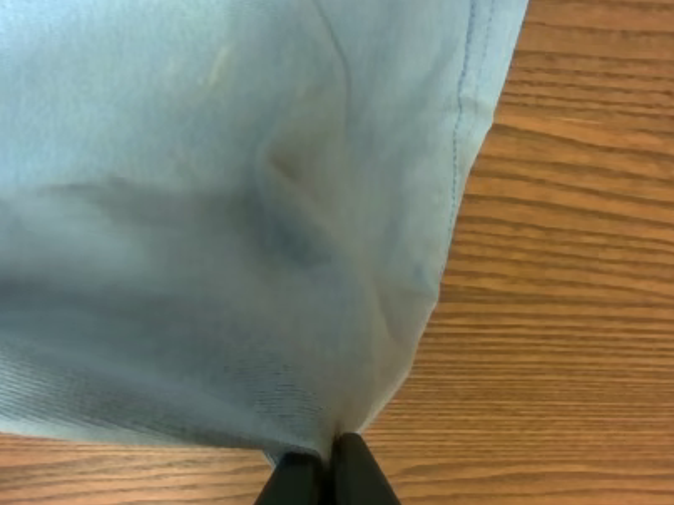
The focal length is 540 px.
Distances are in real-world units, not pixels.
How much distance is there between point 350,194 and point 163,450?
14.3 centimetres

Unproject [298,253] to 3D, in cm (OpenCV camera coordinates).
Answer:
(-1.5, 0.0, 20.5)

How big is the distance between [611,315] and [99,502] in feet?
0.81

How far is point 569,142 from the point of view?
0.21 metres

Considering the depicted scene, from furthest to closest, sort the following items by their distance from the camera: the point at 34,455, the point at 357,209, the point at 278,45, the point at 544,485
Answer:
1. the point at 544,485
2. the point at 34,455
3. the point at 357,209
4. the point at 278,45

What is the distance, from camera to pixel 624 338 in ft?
0.81

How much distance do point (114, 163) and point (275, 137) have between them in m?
0.06

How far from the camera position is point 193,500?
0.826ft

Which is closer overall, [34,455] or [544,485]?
[34,455]

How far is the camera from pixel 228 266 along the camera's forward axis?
20.3cm

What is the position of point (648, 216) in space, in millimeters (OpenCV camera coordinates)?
(129, -15, 227)

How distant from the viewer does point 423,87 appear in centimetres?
19.6

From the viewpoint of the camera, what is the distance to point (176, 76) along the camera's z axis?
0.19 metres

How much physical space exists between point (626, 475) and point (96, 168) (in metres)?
0.29

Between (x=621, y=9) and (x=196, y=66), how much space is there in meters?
0.15

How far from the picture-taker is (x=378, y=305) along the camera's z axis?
0.707 feet

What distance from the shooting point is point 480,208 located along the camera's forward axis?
21.7 centimetres

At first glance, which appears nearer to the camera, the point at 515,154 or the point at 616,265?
the point at 515,154

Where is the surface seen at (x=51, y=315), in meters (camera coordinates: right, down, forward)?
(-0.106, 0.023, 0.197)

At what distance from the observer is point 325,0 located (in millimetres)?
182

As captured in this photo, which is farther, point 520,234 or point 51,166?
point 520,234

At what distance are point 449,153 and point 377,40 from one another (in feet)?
0.16

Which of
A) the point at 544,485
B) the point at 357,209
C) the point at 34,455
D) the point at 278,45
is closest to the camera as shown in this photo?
the point at 278,45
